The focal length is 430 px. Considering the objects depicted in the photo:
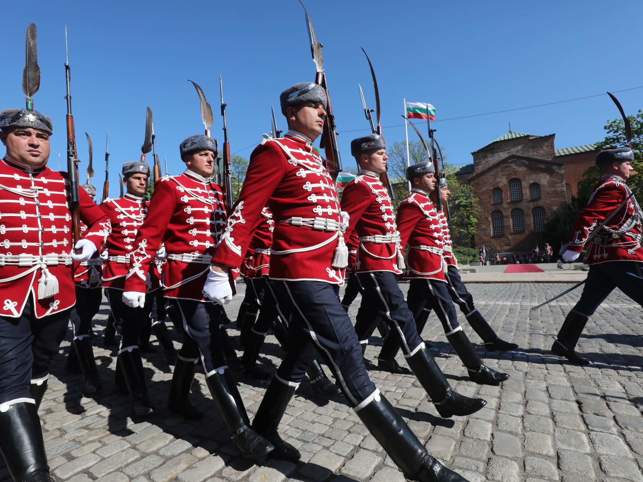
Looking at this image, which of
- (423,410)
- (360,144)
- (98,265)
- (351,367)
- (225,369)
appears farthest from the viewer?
(98,265)

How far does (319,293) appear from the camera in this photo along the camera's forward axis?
93.8 inches

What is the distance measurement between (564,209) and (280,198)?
47729 mm

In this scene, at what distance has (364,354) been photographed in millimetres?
5093

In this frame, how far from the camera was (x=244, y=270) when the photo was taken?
5.26 metres

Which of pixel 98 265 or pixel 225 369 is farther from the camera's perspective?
pixel 98 265

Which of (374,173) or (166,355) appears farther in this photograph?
(166,355)

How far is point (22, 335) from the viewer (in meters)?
2.34

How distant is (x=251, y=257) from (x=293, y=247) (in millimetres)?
2626

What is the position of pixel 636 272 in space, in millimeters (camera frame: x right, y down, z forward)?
(3078, 305, 4307)

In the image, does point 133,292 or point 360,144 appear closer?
point 133,292

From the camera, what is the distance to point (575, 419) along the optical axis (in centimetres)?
306

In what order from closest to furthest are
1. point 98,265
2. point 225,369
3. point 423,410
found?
1. point 225,369
2. point 423,410
3. point 98,265

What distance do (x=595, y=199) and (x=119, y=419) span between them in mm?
5005

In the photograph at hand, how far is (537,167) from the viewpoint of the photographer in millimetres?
46252

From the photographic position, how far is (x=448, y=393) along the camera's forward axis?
9.83 ft

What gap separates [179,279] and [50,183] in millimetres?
990

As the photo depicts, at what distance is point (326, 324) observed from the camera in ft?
7.66

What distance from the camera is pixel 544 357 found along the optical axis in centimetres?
477

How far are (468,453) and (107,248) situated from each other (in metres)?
3.67

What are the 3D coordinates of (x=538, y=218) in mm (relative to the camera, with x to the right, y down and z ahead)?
(22681, -2359, 45817)

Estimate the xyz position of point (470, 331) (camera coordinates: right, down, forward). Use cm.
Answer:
(221, 135, 650)

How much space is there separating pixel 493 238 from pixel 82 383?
157 feet
